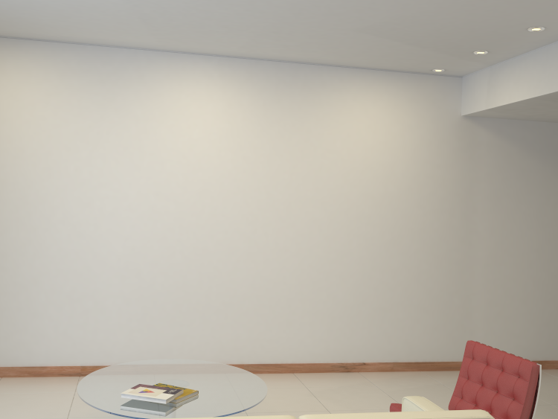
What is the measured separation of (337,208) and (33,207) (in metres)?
3.01

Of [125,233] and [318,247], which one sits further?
[318,247]

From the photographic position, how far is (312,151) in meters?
6.82

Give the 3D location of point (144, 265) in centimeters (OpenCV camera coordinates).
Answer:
(-131, 54, 646)

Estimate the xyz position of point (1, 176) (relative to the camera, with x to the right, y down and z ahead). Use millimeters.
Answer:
(-2609, -308, 6154)

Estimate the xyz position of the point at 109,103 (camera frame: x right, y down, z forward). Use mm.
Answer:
(-1647, -1036, 6361)

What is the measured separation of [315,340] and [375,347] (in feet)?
2.16

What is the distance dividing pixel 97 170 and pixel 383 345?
3.45 metres

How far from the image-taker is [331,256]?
688 cm

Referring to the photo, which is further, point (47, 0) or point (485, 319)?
point (485, 319)

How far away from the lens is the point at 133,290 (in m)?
6.44

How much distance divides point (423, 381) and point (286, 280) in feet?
5.58

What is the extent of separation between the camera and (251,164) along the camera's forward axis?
6.68m

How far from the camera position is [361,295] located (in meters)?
6.95

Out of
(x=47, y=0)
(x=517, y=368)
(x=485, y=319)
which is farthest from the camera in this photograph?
(x=485, y=319)

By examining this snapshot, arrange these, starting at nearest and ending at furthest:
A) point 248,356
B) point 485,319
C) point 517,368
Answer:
1. point 517,368
2. point 248,356
3. point 485,319

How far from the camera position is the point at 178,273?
6.53 meters

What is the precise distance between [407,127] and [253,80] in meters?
1.73

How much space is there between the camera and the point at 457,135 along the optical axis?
717cm

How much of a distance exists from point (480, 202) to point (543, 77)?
1.84 m

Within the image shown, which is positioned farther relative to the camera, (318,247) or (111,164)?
(318,247)

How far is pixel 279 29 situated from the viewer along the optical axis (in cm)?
553

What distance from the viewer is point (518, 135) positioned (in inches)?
289
